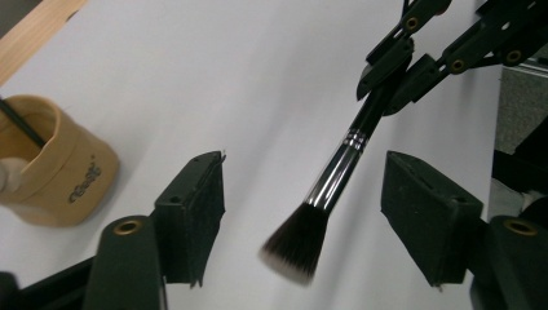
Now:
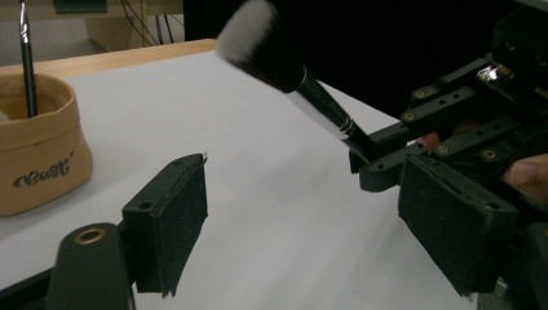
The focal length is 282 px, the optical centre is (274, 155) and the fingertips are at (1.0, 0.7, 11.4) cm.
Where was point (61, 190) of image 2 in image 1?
[104, 186]
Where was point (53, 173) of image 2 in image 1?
[91, 179]
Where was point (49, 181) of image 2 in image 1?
[92, 185]
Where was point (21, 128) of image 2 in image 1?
[41, 163]
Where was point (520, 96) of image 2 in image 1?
out of view
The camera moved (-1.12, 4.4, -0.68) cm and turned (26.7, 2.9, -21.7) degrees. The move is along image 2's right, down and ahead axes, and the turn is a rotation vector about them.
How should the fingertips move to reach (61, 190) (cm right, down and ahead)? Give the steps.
Same point in image 1: (104, 186)
Lens distortion: small
With the camera's turn undone = (104, 186) rotated by (-26.7, -2.9, 21.7) degrees = (36, 252)
Shift in y = 252 - 190 = 62 px
Pixels from centre = 252 - 155 = 97 px
Depth = (focal length * move down - pixels from centre * move ahead) / shift = (282 * 4.4 - 97 * (-0.68)) / 62 = (1240.8 - (-65.96)) / 62 = 1306.76 / 62 = 21.1 cm
Right of the camera ≈ -16.2 cm
Down from the camera ≈ 2.7 cm
Offset = (right, down, depth) - fingertips = (-16.2, 2.7, 21.1) - (1.0, 0.7, 11.4) = (-17.2, 2.0, 9.7) cm
Would the fingertips close on that exact spot? no
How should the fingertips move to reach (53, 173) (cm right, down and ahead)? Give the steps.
Same point in image 1: (91, 179)
Lens distortion: small
With the camera's turn undone = (91, 179) rotated by (-26.7, -2.9, 21.7) degrees = (29, 239)
Shift in y = 239 - 173 = 66 px
Pixels from centre = 239 - 155 = 84 px
Depth = (focal length * move down - pixels from centre * move ahead) / shift = (282 * 4.4 - 84 * (-0.68)) / 66 = (1240.8 - (-57.12)) / 66 = 1297.92 / 66 = 19.7 cm
Right of the camera ≈ -15.7 cm
Down from the camera ≈ 1.3 cm
Offset = (right, down, depth) - fingertips = (-15.7, 1.3, 19.7) - (1.0, 0.7, 11.4) = (-16.7, 0.6, 8.3) cm
Would the fingertips close on that exact spot? no
